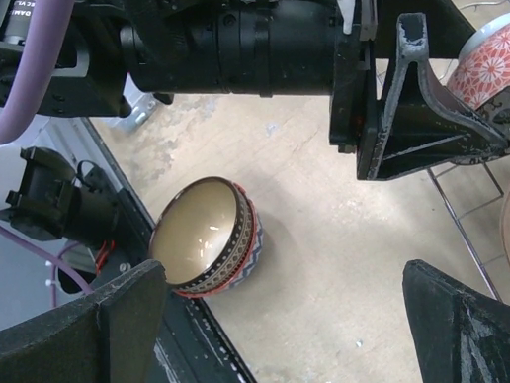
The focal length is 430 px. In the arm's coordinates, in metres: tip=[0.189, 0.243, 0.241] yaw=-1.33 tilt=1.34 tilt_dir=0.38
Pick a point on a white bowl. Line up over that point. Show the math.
White bowl: pixel (491, 28)
Spot straight below the gripper: (432, 344)
Gap right in the picture ≈ 0.085 m
Gap up in the picture ≈ 0.153 m
Picture right, in the arm's axes = (cos(yaw), sin(yaw)) = (cos(-1.33), sin(-1.33)) = (0.238, -0.971)
Picture up, in the arm's axes = (-sin(yaw), cos(yaw)) = (0.971, 0.238)
Move = gap right × picture right + gap up × picture up = 0.085 × (0.238, -0.971) + 0.153 × (0.971, 0.238) = (0.169, -0.046) m
Target = tip + move = (0.189, 0.243) + (0.169, -0.046) = (0.358, 0.197) m
Length of the move = √(0.169² + (-0.046)²) = 0.175 m
Lined up to begin with (within 0.02 m)? 0.175 ≥ 0.02, so no
